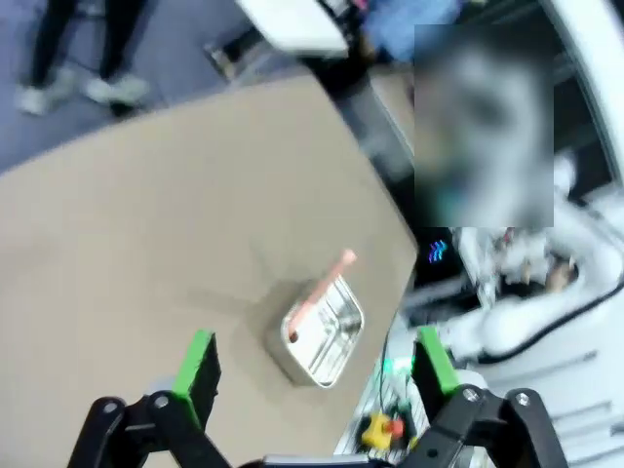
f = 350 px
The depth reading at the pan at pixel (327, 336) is sixty centimetres.
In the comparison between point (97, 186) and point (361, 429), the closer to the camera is point (97, 186).
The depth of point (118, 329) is thirty-five centimetres.
